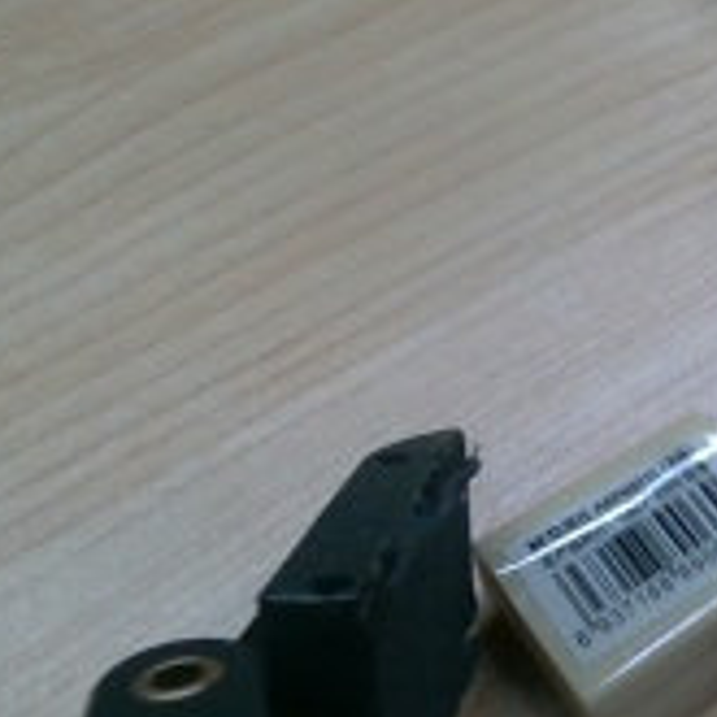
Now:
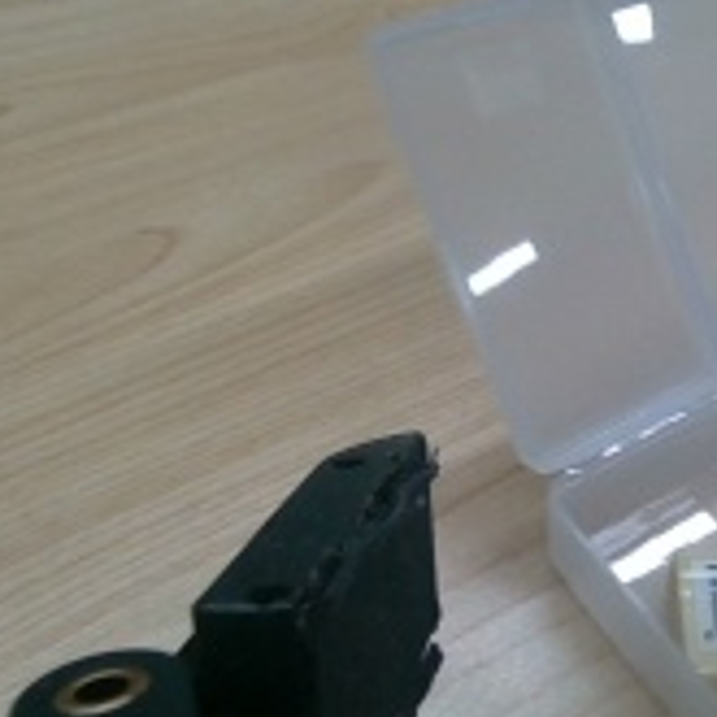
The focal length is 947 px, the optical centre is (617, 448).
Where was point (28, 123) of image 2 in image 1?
out of view
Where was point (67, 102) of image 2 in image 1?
out of view
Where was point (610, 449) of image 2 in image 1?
out of view
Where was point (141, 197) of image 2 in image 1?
out of view
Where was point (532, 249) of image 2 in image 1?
out of view
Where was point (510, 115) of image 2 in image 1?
out of view
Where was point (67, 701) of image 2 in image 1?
on the gripper
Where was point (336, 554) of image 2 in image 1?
on the gripper
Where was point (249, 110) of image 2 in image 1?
out of view
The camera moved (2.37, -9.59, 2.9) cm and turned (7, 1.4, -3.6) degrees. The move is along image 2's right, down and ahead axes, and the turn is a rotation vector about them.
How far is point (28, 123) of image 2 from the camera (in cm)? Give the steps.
Same point in image 1: out of view, so can't triangulate
Estimated depth: about 22.6 cm
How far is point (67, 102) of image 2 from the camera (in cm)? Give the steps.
Same point in image 1: out of view, so can't triangulate
Estimated depth: about 23.2 cm
